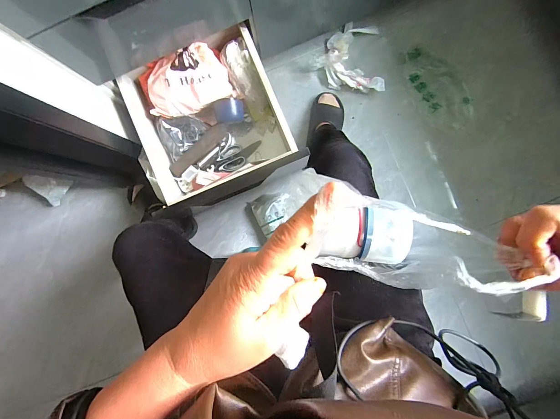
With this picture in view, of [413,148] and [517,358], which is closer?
[517,358]

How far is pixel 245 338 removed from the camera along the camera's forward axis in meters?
0.19

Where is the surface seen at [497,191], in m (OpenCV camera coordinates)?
(0.735, -0.062, 0.940)

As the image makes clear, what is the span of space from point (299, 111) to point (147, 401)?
981 millimetres

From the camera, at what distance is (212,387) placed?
192 mm

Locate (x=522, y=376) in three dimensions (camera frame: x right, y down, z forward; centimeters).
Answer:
(29.5, 20.4, 33.9)

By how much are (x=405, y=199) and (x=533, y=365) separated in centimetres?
73.3

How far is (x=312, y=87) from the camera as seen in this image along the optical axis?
1000 millimetres

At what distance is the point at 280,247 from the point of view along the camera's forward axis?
0.597 feet

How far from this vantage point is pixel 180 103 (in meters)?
0.79

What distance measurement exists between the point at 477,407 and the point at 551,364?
95 millimetres

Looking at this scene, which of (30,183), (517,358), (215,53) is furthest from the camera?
(30,183)

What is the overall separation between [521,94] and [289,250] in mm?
1291

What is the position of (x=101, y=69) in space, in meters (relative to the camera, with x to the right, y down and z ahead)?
(-0.516, -0.406, 0.807)

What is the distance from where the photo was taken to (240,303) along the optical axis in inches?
7.40

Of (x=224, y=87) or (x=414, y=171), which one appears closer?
(x=224, y=87)

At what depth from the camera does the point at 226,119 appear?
2.626ft

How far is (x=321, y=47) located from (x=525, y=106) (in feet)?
2.54

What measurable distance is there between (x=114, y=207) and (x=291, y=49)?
868 mm

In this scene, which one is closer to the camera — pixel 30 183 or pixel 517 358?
pixel 517 358

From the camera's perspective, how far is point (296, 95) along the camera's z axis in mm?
1010

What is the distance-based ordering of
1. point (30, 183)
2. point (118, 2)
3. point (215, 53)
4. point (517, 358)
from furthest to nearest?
point (30, 183)
point (215, 53)
point (118, 2)
point (517, 358)

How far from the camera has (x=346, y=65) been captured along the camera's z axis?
986 mm
